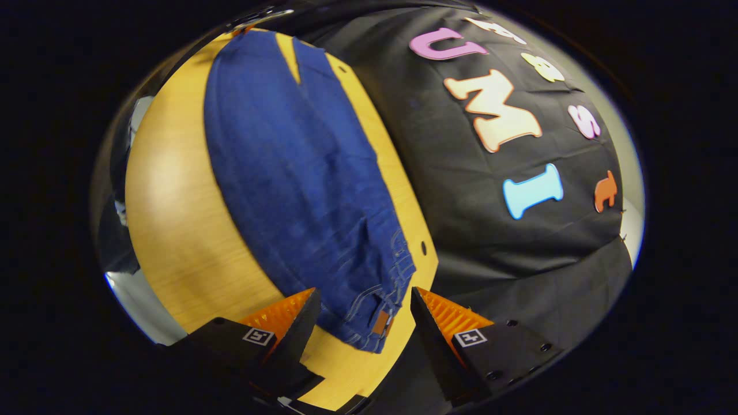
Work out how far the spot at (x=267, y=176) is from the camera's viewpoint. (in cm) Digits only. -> 16.7
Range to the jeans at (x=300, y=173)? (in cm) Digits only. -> 20.9
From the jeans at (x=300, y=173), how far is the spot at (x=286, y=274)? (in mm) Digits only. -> 134
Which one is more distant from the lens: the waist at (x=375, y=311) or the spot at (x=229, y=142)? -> waist at (x=375, y=311)
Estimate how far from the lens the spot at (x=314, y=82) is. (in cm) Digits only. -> 30.2
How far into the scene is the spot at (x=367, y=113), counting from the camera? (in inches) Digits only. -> 22.4
